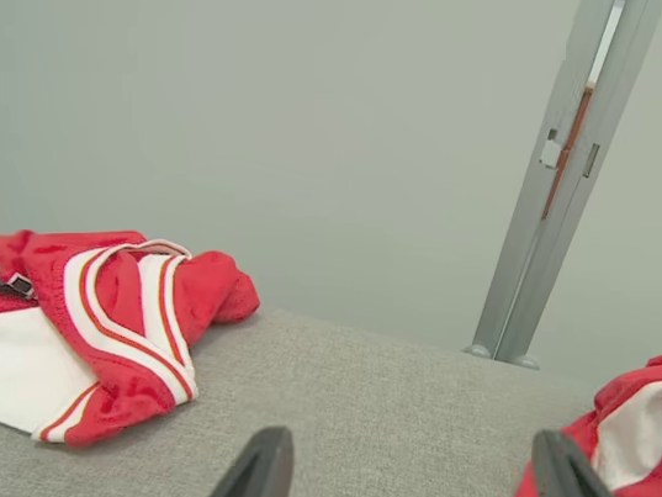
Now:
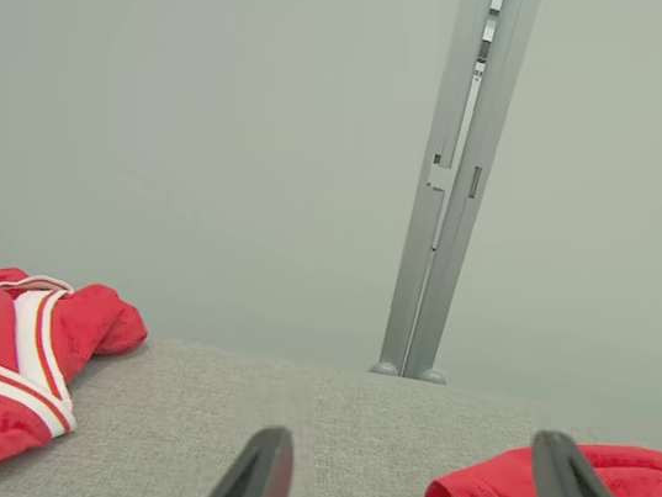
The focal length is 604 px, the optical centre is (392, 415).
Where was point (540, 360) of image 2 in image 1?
[644, 353]
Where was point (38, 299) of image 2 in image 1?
[160, 263]
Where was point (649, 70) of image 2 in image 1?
out of view
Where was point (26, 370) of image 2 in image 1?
[151, 335]
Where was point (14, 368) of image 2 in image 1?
[140, 332]
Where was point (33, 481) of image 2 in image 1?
[158, 448]
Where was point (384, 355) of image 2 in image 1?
[477, 337]
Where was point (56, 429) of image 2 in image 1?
[179, 397]
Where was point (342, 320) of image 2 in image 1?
[438, 298]
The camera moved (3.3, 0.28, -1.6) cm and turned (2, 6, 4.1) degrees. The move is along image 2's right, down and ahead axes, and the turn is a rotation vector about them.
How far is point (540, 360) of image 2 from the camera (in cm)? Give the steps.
Match in image 1: (644, 353)
Lens distortion: small
With the camera's turn undone = (644, 353) rotated by (-2, -6, -4.1) degrees = (568, 361)
Parallax in x = 568 − 540 = 28 px
Pixels from centre = 568 − 392 = 176 px
Depth = (focal length × move right − pixels from centre × move ahead) / parallax = (604 × 3.3 − 176 × (-1.6)) / 28 = (1993.2 − (-281.6)) / 28 = 2274.8 / 28 = 81.2 cm
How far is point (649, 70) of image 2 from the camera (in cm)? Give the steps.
Match in image 1: out of view, so can't triangulate
Depth by eye ≈ 64.1 cm
